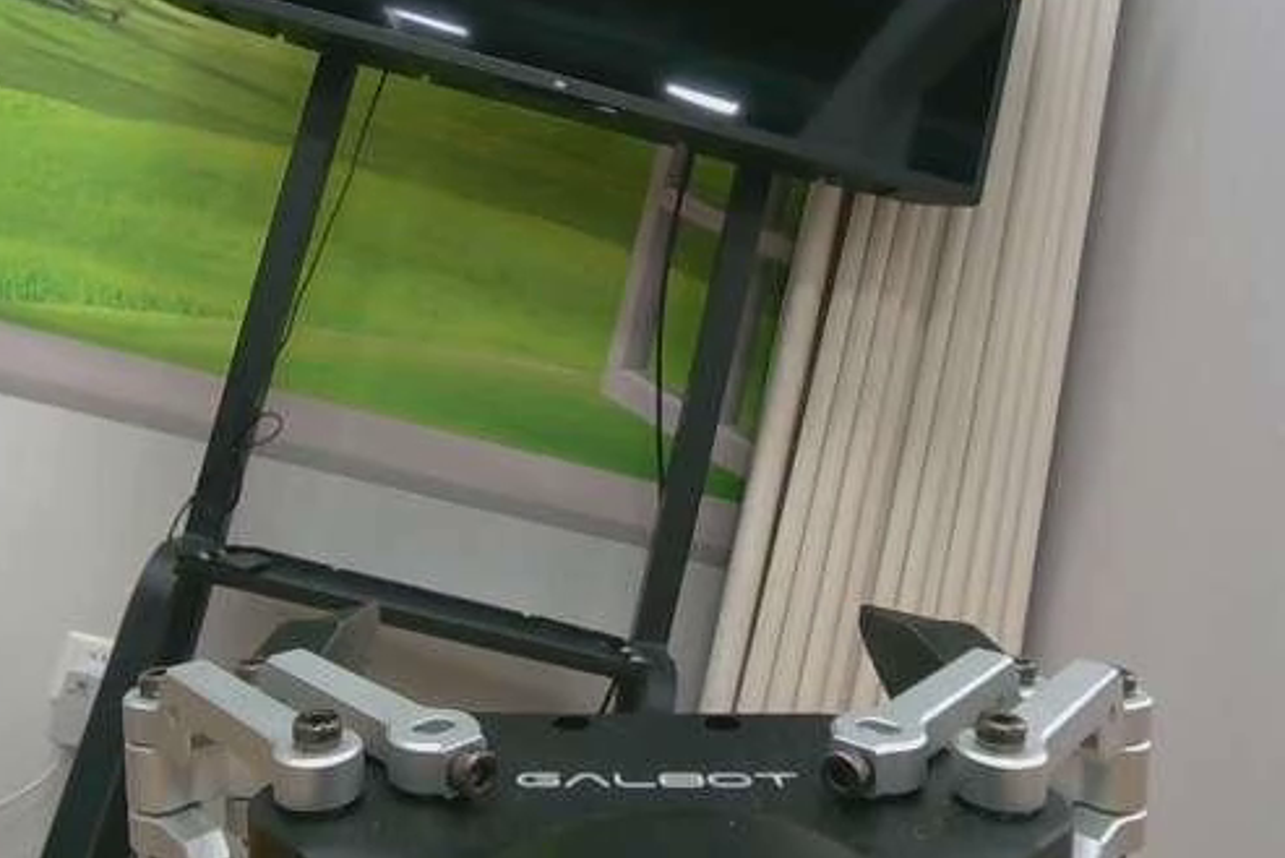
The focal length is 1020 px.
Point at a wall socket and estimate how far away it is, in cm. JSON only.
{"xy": [82, 658], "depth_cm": 120.5}
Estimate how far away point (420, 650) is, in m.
1.248
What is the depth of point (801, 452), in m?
1.196
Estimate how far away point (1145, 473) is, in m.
1.112
